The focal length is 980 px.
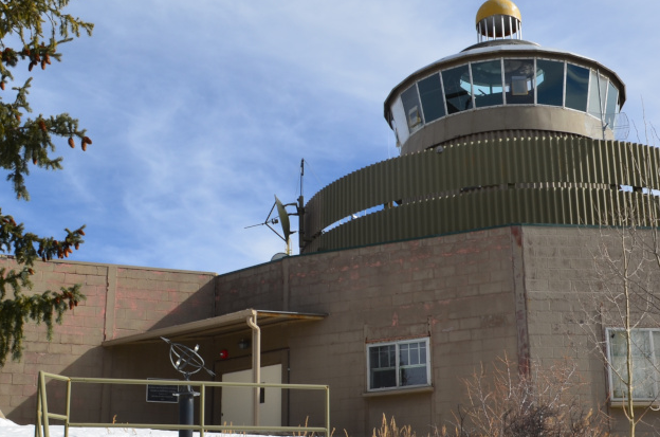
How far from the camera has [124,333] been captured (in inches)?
878

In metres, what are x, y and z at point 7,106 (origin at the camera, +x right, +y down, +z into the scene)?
(-3.43, -1.19, 10.63)

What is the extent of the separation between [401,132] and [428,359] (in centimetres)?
900

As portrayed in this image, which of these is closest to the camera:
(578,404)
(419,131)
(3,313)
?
(3,313)

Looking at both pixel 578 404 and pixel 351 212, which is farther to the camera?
pixel 351 212

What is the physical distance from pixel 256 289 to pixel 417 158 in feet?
15.8

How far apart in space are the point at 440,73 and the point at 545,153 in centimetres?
418

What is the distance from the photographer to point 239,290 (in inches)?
908

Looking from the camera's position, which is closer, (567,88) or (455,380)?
(455,380)

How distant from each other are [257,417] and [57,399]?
5.03m

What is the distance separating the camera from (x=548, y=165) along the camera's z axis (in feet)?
72.5

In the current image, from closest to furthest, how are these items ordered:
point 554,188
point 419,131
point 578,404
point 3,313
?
1. point 3,313
2. point 578,404
3. point 554,188
4. point 419,131

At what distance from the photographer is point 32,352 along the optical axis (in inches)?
847

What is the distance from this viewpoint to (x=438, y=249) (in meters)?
20.1

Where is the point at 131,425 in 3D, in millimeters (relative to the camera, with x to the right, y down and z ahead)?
(-2965, 3105, 14650)

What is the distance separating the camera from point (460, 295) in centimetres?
1952

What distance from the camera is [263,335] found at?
71.7 feet

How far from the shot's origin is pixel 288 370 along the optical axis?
69.4 ft

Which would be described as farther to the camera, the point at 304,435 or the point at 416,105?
the point at 416,105

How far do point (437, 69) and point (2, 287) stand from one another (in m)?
16.3

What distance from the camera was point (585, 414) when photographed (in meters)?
17.9

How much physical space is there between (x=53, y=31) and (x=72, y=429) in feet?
27.1

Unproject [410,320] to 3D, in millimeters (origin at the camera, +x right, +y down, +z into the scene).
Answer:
(1648, 2067, 19893)
